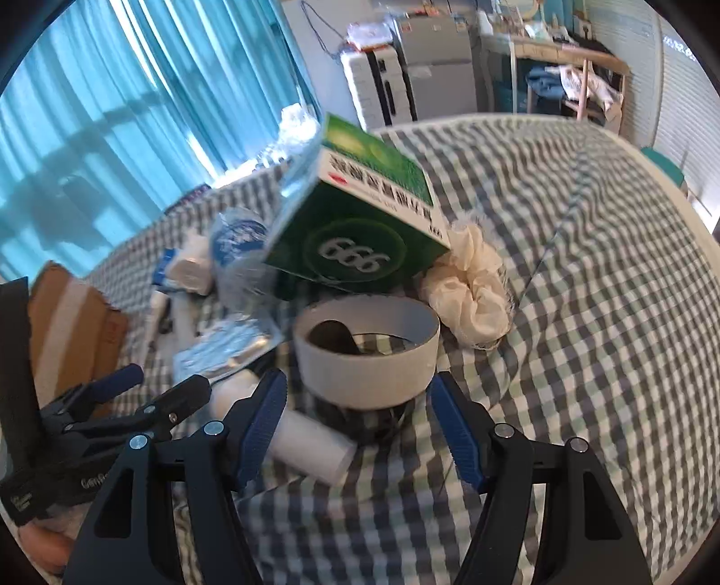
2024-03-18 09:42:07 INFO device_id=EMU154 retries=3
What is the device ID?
EMU154
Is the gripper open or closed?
The gripper is open.
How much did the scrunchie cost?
I can't tell its price from the photo.
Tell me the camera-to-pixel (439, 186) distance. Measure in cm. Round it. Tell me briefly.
It's about 23 cm away.
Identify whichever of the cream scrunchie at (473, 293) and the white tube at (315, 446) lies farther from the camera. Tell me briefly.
The cream scrunchie is farther.
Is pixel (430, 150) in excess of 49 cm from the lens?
no
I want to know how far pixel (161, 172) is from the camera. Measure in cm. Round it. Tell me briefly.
It's 124 cm away.
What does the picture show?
A black gripper reaches over a checkered cloth holding a white ring-shaped object, a green box marked 666, a cream scrunchie, a white tube, a plastic bottle and other small items, with blue curtains behind.
